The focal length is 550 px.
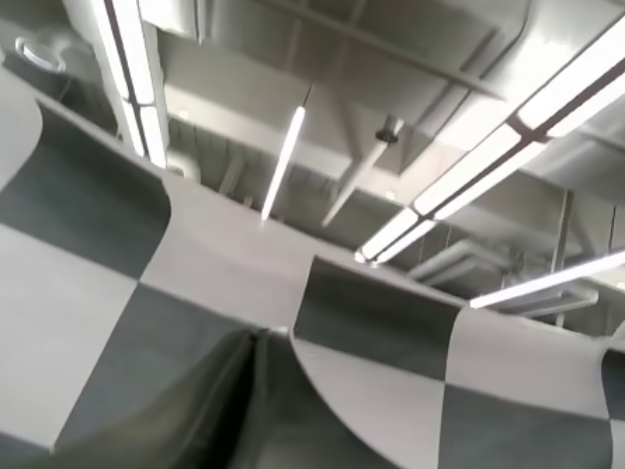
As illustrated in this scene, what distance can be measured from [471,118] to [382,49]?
67.4cm

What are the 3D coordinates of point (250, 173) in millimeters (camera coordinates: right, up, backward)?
(-715, 716, -6320)

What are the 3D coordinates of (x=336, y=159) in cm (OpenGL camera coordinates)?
(22.8, 71.8, -514.8)

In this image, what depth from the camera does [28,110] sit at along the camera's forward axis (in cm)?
54.1

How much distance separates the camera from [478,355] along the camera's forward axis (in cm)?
53.5

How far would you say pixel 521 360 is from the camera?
0.537 metres

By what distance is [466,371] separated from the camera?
0.528 meters

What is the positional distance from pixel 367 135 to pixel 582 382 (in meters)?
4.257

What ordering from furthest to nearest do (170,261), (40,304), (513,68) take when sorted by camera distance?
(513,68), (170,261), (40,304)

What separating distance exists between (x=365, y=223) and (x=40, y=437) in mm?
5785

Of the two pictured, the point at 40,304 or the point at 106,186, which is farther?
the point at 106,186

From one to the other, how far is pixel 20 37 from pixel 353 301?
4944mm

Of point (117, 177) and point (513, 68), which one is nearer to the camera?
point (117, 177)

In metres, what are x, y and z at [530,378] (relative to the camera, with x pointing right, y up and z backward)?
(0.211, -0.139, -0.532)

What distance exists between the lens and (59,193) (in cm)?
52.8

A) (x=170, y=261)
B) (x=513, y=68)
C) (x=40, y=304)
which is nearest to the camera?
(x=40, y=304)

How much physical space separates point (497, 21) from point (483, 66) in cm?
31.3

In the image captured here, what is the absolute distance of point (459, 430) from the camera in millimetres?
502

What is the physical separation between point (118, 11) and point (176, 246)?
2.424 metres

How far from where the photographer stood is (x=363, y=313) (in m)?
0.542

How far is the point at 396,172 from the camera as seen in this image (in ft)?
16.028

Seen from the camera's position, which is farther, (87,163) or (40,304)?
(87,163)

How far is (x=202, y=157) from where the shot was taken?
20.155 ft
